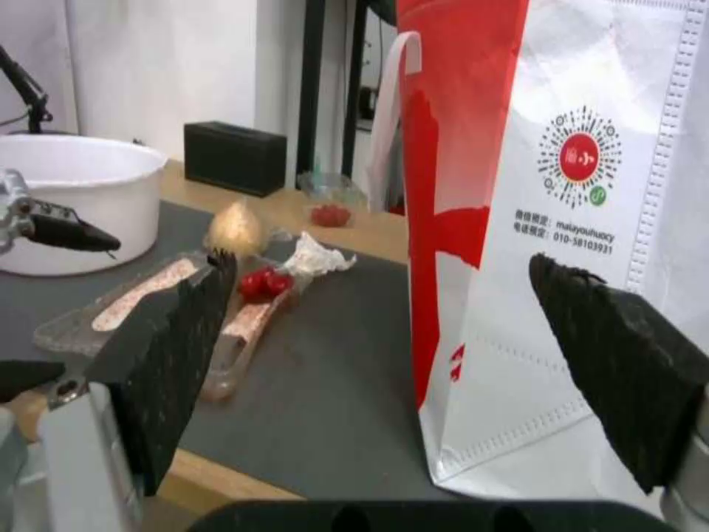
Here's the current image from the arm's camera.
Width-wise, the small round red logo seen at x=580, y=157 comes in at 22 mm.
